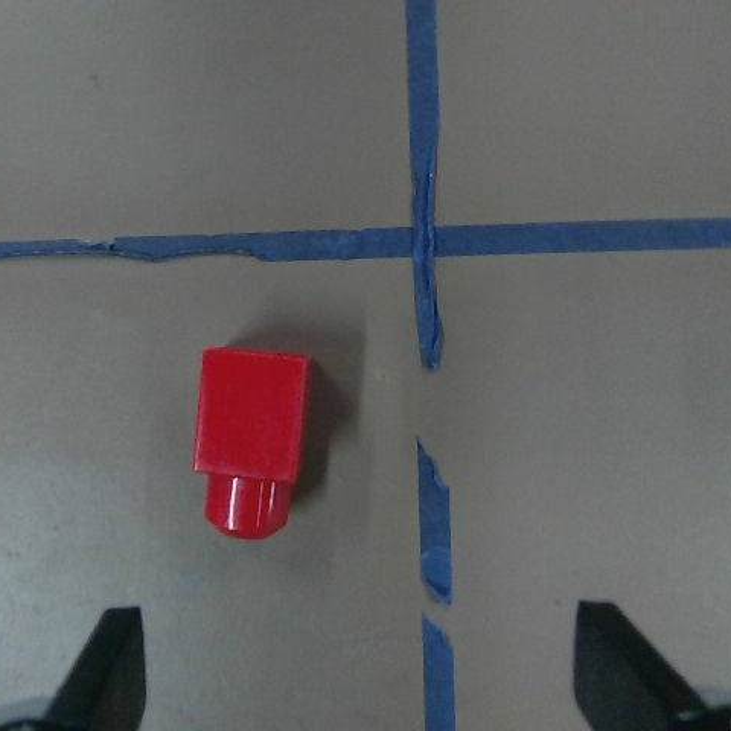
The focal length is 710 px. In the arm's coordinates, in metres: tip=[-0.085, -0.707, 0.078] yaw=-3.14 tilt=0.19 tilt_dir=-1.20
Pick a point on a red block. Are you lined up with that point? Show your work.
Red block: pixel (255, 389)
Spot straight below the gripper: (355, 551)
Offset right in the image ≈ -0.028 m
Offset up in the image ≈ 0.054 m
Image right, in the arm's axes = (cos(yaw), sin(yaw)) = (cos(-3.14), sin(-3.14)) = (-1.000, -0.002)
Image up, in the arm's axes = (-sin(yaw), cos(yaw)) = (0.002, -1.000)
Move = offset right × image right + offset up × image up = -0.028 × (-1.000, -0.002) + 0.054 × (0.002, -1.000) = (0.028, -0.054) m
Goal = tip + move = (-0.085, -0.707) + (0.028, -0.054) = (-0.057, -0.761) m
Length of the move = √(0.028² + (-0.054)²) = 0.061 m
Lined up (within 0.02 m)? 0.061 ≥ 0.02, so no
